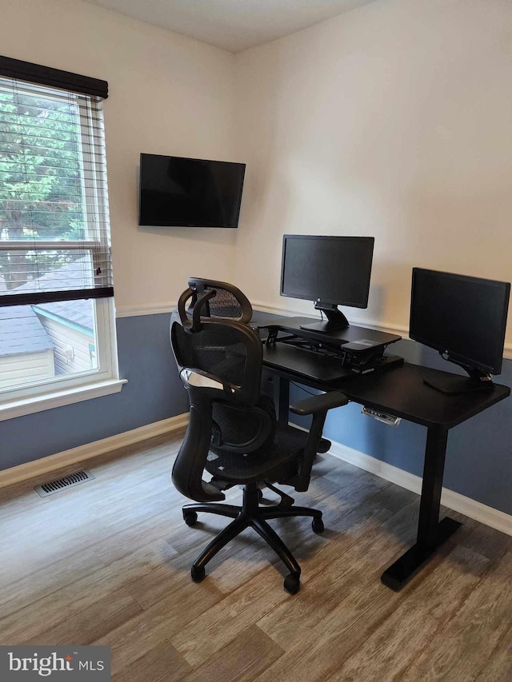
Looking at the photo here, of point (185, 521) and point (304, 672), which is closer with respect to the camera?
point (304, 672)

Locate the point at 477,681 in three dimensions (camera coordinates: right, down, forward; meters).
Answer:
(0.70, 1.09, 1.46)

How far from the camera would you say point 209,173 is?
293 cm

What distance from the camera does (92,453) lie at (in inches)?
112

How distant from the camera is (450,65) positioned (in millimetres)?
2117

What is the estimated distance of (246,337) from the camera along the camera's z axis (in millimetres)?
1444

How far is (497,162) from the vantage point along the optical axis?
2.03m

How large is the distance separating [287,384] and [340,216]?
1043mm

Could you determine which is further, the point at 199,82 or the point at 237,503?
the point at 199,82

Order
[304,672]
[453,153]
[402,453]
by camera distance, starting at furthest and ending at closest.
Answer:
[402,453] > [453,153] > [304,672]

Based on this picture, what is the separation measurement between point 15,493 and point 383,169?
2.61 metres

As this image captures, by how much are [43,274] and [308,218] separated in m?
1.58

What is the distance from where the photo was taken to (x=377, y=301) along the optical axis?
2.57 metres

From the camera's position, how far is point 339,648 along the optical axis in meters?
1.57

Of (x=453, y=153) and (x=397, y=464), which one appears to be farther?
(x=397, y=464)

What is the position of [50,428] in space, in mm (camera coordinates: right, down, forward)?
(-1195, 506, 2654)

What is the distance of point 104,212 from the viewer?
270 cm

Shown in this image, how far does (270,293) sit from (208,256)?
526 millimetres

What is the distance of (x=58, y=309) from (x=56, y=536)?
1.22m

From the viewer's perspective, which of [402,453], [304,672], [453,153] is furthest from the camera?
[402,453]

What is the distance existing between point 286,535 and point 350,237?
148cm

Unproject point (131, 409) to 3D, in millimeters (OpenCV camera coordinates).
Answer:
(-821, 454, 3020)

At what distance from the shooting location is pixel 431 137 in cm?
223
